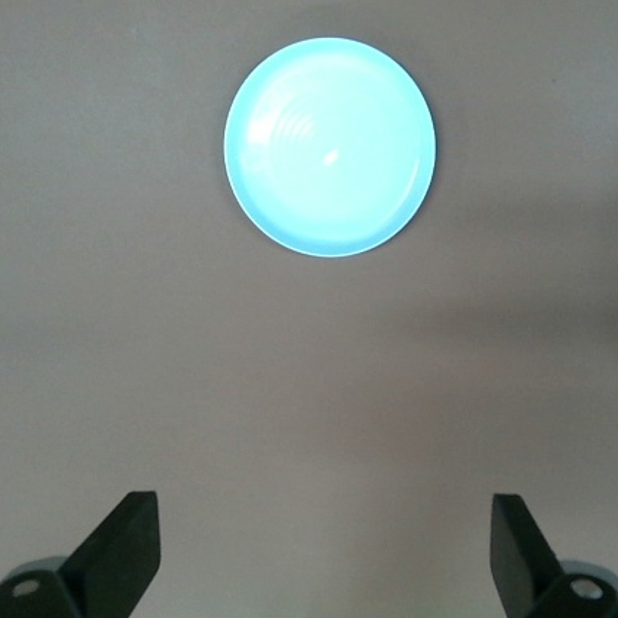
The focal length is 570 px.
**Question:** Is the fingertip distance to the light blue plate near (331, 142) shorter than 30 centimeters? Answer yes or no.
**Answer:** no

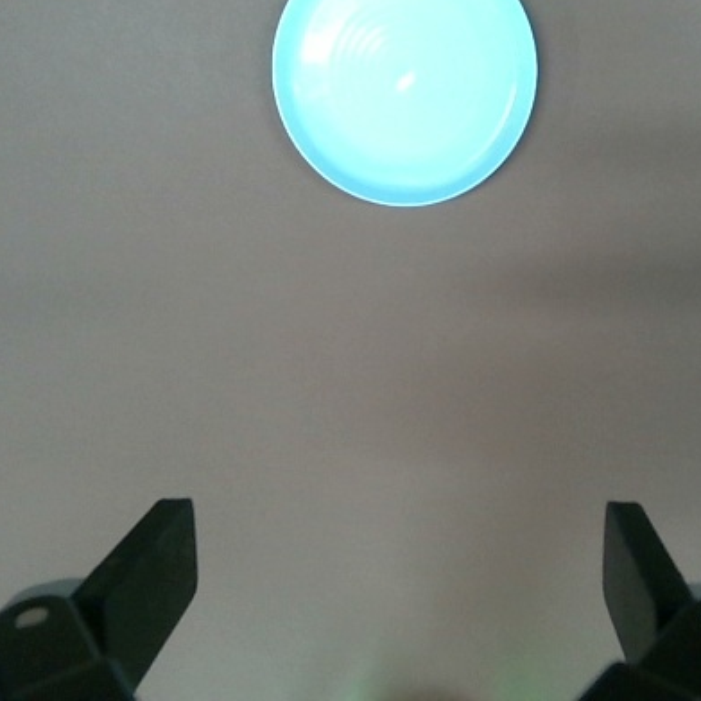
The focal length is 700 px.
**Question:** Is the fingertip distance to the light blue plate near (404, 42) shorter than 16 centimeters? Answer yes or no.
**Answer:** no

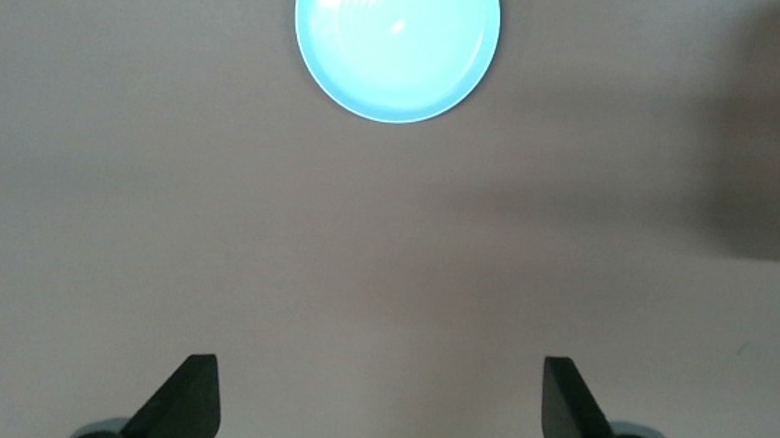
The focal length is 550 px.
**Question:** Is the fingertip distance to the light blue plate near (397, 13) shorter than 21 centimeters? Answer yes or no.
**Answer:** no

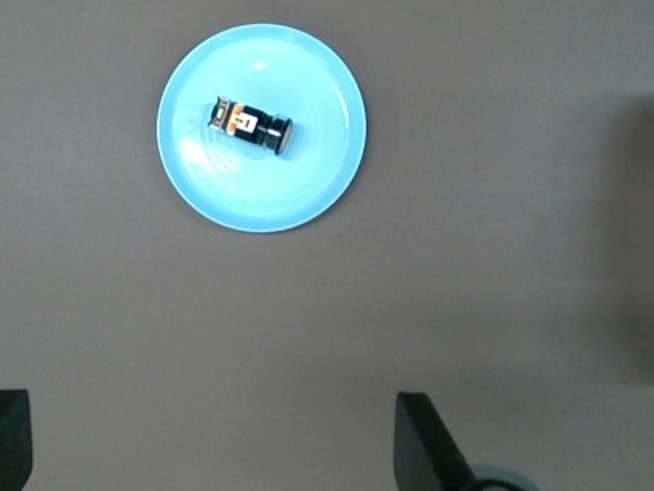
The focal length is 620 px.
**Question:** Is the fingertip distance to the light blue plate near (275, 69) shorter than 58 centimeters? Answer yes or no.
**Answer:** yes

